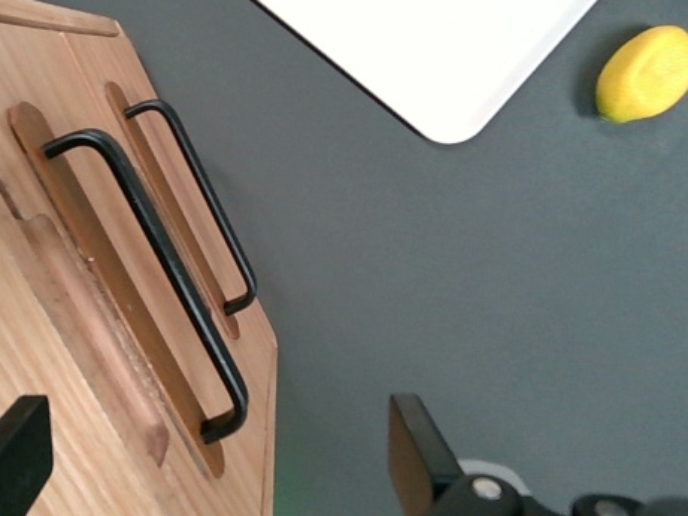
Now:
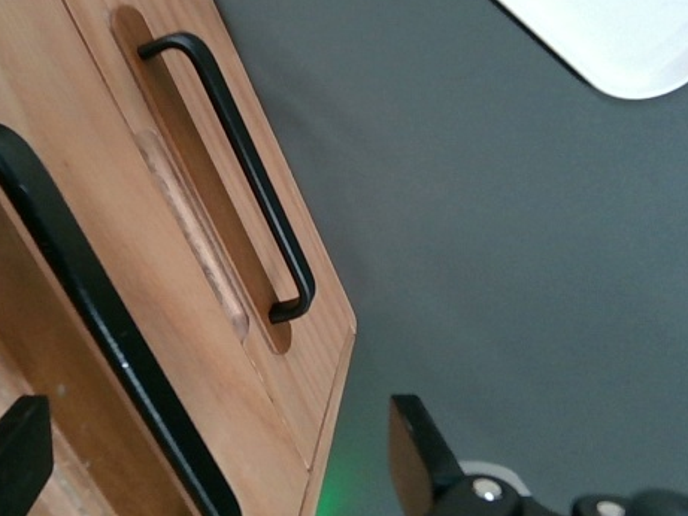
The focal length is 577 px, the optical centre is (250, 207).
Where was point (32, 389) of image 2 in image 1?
[115, 301]
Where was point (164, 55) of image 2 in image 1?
[138, 117]
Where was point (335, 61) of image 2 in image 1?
[248, 129]
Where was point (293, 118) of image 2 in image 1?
[218, 173]
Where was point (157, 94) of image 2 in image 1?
[137, 143]
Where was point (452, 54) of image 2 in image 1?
[331, 120]
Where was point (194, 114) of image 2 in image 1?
[158, 161]
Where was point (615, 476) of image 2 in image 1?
[485, 438]
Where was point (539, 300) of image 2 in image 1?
[411, 299]
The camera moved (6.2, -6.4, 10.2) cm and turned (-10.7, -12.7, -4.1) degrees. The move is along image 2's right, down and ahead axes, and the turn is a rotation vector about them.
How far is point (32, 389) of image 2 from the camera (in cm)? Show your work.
In image 1: (115, 301)
Lens distortion: small
With the camera's turn undone = (115, 301) rotated by (10.7, 12.7, 4.1) degrees = (244, 186)
Parallax in x = 244 - 32 = 212 px
Pixels from centre = 244 - 250 = -6 px
Depth = (focal length * move right - pixels from centre * move ahead) / parallax = (577 * 6.2 - (-6) * 10.2) / 212 = (3577.4 - (-61.2)) / 212 = 3638.6 / 212 = 17.2 cm
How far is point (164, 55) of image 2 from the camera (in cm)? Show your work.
In image 1: (138, 117)
Lens distortion: small
With the camera's turn undone = (138, 117) rotated by (10.7, 12.7, 4.1) degrees = (276, 1)
Parallax in x = 276 - 164 = 112 px
Pixels from centre = 276 - 250 = 26 px
Depth = (focal length * move right - pixels from centre * move ahead) / parallax = (577 * 6.2 - 26 * 10.2) / 112 = (3577.4 - 265.2) / 112 = 3312.2 / 112 = 29.6 cm
